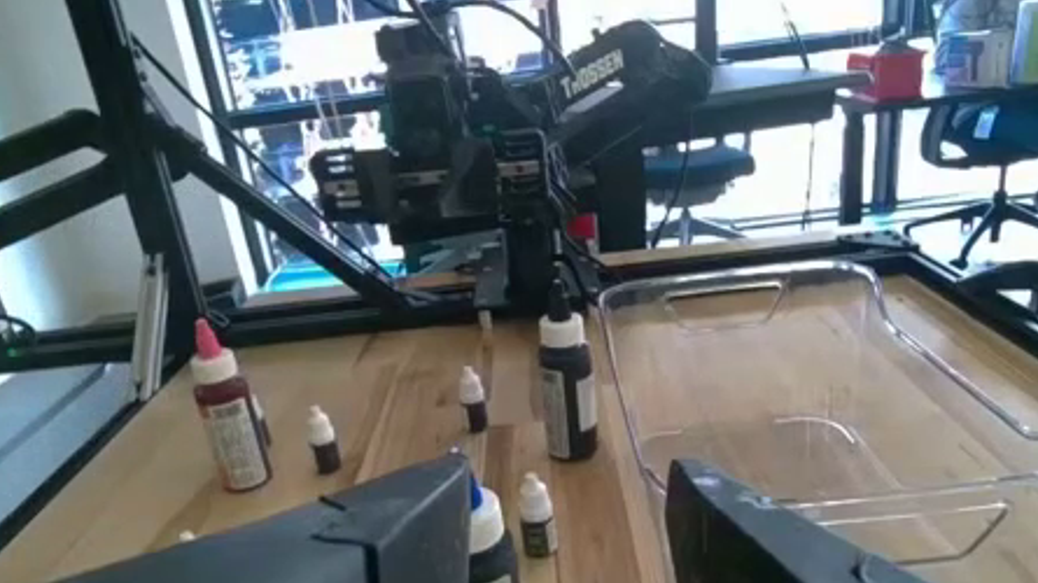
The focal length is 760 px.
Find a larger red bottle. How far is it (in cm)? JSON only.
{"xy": [225, 399], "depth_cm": 49.2}
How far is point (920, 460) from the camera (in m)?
0.46
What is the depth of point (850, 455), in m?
0.47
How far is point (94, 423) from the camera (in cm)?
66.6
